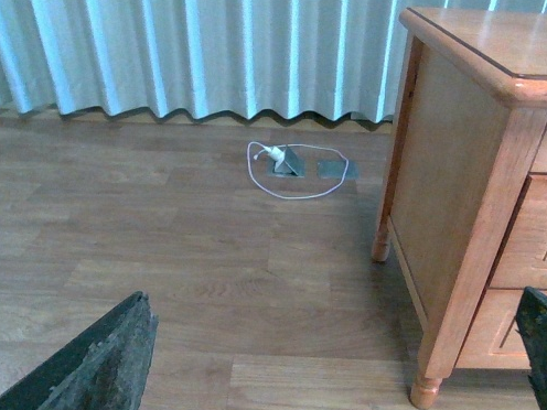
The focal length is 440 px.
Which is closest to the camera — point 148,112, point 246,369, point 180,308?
point 246,369

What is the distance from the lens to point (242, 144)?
1.503 m

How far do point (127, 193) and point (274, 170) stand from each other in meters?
0.428

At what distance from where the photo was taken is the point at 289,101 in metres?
1.609

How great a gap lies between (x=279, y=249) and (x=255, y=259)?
6.6 centimetres

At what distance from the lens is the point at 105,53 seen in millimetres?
1536

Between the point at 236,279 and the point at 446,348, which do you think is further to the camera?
the point at 236,279

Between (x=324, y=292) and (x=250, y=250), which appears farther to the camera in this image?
(x=250, y=250)

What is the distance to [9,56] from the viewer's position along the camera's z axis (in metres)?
1.549

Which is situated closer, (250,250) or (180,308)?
(180,308)

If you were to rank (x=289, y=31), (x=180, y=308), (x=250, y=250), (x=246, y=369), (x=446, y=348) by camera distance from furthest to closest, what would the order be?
(x=289, y=31)
(x=250, y=250)
(x=180, y=308)
(x=246, y=369)
(x=446, y=348)

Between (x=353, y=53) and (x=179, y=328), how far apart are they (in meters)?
1.143

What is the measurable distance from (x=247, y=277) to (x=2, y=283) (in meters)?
0.499

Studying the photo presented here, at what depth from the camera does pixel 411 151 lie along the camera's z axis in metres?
0.743

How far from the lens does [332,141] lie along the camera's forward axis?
1.552m

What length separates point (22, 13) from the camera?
151.3 centimetres

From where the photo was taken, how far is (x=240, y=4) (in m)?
1.437

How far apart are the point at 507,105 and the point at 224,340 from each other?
1.951 ft

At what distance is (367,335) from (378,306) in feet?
0.271

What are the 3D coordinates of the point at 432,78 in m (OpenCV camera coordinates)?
(0.229, -0.181, 0.628)

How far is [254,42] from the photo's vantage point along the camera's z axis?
1.520 m

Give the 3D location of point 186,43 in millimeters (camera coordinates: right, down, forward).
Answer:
(-291, -544, 1510)

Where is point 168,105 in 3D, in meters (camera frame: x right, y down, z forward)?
(-0.391, -0.370, 1.662)
